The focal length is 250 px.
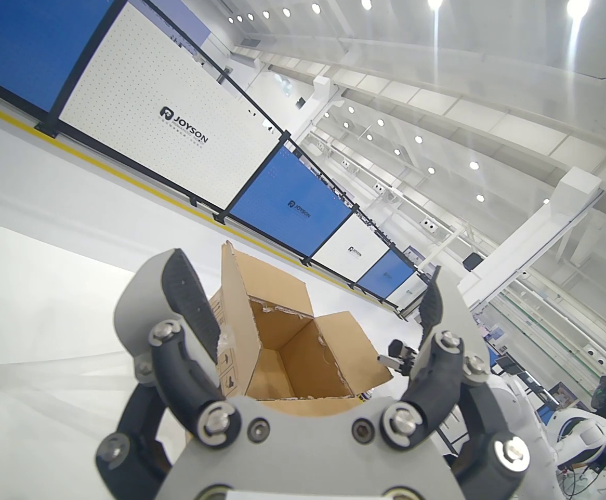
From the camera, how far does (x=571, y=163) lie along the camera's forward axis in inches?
237.82

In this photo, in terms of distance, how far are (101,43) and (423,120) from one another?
34.114ft

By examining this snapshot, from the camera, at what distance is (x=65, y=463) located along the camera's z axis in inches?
11.00

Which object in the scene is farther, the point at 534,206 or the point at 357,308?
the point at 534,206

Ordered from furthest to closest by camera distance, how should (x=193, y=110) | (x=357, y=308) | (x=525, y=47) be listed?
1. (x=525, y=47)
2. (x=357, y=308)
3. (x=193, y=110)

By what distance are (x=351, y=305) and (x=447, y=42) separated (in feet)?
29.943

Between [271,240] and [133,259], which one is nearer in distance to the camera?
[133,259]

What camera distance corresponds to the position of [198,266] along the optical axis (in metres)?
1.927

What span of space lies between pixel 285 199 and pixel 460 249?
8419 mm

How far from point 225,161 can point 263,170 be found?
1.334ft

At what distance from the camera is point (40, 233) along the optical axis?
1193 mm

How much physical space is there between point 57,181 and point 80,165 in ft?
1.166

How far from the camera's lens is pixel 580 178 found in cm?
555.1

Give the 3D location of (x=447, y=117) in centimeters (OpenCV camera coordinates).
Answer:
(498.8, -460.1, 834.0)

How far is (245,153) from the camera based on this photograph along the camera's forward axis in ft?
8.153

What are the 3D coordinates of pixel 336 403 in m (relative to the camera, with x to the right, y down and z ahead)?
(0.064, 0.302, 0.472)

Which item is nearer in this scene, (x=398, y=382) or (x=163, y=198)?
(x=163, y=198)

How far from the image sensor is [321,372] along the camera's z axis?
2.041ft

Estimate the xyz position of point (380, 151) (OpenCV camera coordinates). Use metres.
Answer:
(3.296, -4.209, 10.540)

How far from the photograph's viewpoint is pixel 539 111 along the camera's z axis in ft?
21.771

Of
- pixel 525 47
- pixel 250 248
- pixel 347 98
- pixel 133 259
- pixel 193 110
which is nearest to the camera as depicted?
pixel 133 259

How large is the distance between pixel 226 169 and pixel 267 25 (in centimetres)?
1126.7

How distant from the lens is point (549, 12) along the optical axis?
5.173 meters
